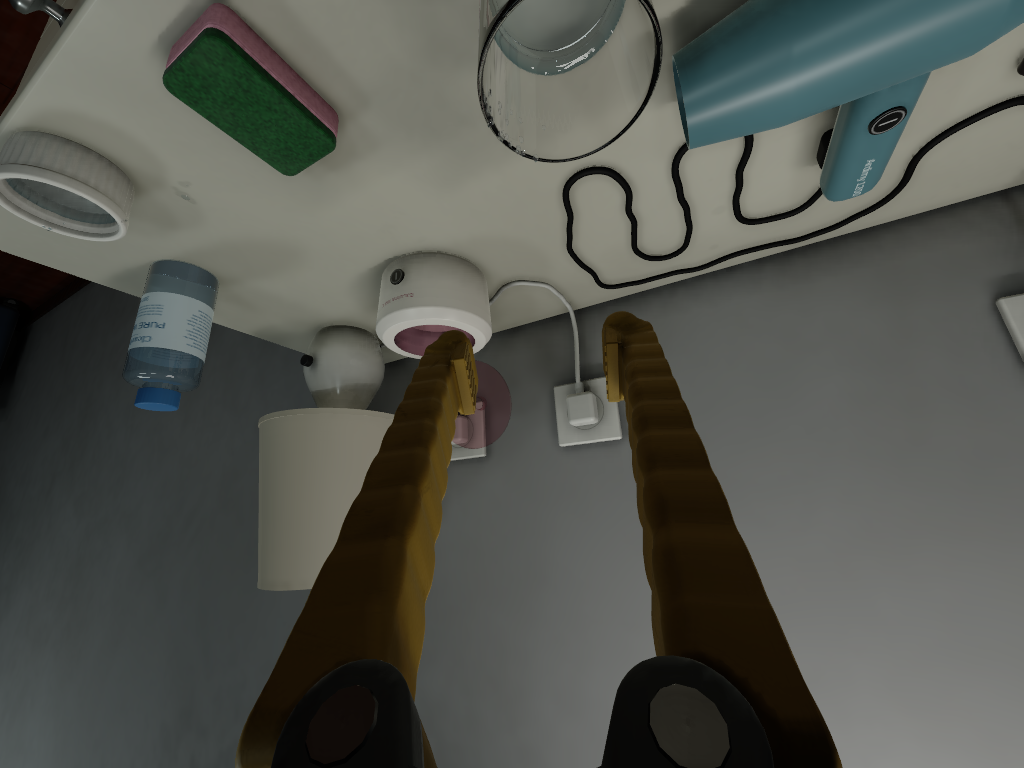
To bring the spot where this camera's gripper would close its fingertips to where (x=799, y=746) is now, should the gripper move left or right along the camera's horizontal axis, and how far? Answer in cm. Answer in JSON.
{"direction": "right", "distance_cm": 2.1}

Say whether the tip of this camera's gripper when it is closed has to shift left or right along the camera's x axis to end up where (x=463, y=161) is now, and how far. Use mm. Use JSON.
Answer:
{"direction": "left", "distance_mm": 54}

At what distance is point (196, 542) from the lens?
0.877 m

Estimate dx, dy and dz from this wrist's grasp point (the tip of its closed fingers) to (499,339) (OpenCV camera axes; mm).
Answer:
(-35, -54, 392)

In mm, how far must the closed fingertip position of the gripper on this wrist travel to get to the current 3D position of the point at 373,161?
218

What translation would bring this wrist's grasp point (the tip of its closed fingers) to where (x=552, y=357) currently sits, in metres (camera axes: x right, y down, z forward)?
(0.044, -0.023, 0.340)

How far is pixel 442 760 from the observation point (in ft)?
1.657

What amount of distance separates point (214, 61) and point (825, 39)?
12.35 inches

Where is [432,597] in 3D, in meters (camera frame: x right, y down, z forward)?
(-0.115, 0.307, 0.569)

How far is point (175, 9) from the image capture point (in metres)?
0.214

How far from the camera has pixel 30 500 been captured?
142.6 cm

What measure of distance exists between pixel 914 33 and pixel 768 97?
0.058 meters

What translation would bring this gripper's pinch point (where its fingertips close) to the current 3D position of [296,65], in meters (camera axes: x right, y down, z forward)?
(-0.148, -0.181, 0.011)

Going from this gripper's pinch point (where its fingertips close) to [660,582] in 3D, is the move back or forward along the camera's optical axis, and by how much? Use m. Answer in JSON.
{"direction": "back", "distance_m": 0.158}

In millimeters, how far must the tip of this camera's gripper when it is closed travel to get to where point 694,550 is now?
165

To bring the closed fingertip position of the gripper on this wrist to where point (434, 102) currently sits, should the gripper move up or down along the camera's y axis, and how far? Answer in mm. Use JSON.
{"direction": "up", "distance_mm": 177}

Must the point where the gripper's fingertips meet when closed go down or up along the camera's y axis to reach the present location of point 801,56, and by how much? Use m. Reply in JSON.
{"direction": "up", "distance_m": 0.147}

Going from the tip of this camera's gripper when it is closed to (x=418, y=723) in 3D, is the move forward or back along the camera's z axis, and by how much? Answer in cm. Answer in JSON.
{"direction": "back", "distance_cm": 17.5}

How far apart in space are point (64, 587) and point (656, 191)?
1.775m

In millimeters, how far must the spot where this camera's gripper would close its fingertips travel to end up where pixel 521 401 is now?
349
